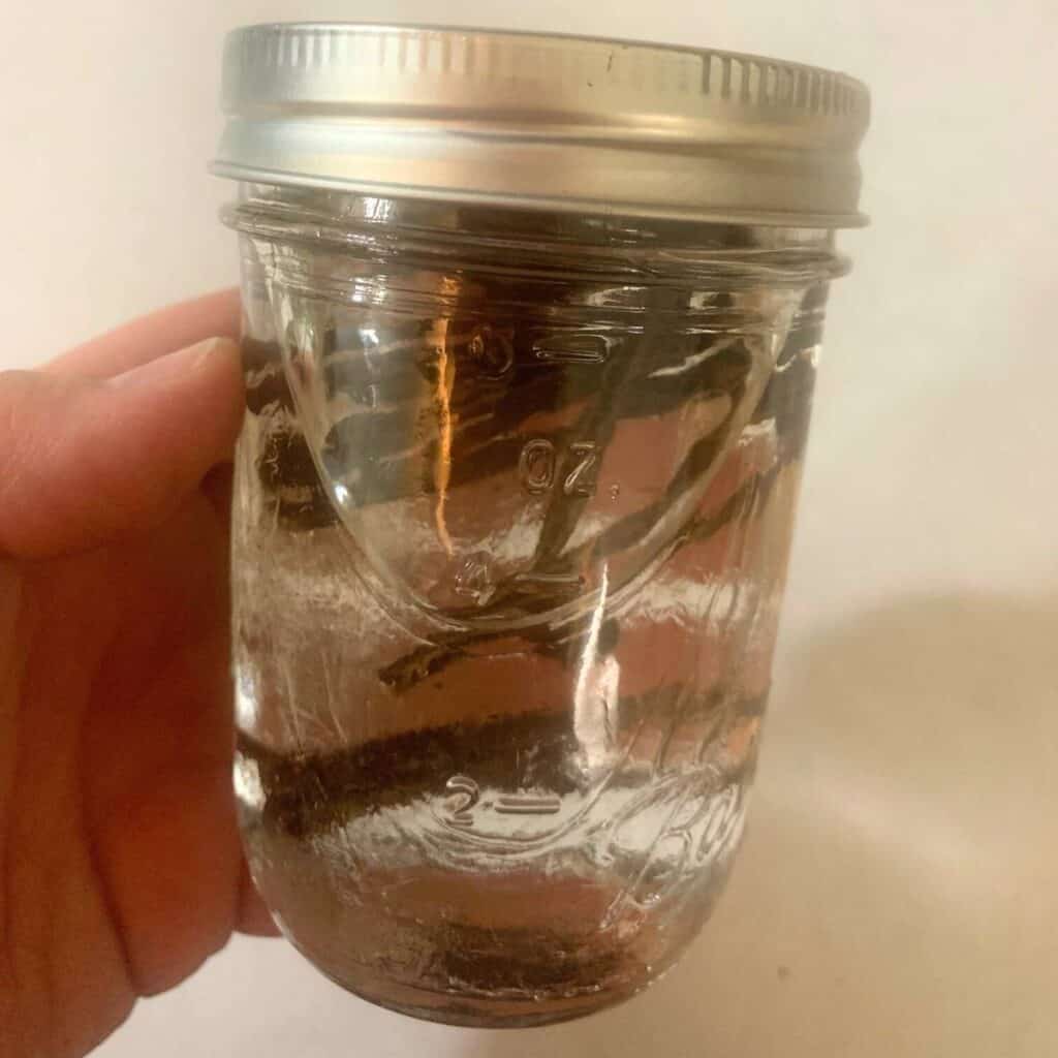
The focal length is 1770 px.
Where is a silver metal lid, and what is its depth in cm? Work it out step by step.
Location: (540, 124)
Opposite edges: (223, 97), (858, 145)
Span in pixels = sqrt((858 - 223)^2 + (145 - 97)^2) = 637 px
Actual span: about 6.3 cm
Depth = focal length * actual span / span in pixels = 1770 * 6.3 / 637 = 17.5 cm
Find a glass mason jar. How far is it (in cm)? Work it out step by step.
Location: (512, 492)
Opposite edges: (475, 1018), (549, 40)
Span in pixels = sqrt((549 - 475)^2 + (1018 - 40)^2) = 981 px
Actual span: about 11.1 cm
Depth = focal length * actual span / span in pixels = 1770 * 11.1 / 981 = 20.0 cm
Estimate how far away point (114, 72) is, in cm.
24.2
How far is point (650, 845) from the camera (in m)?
0.21
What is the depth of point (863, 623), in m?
0.24
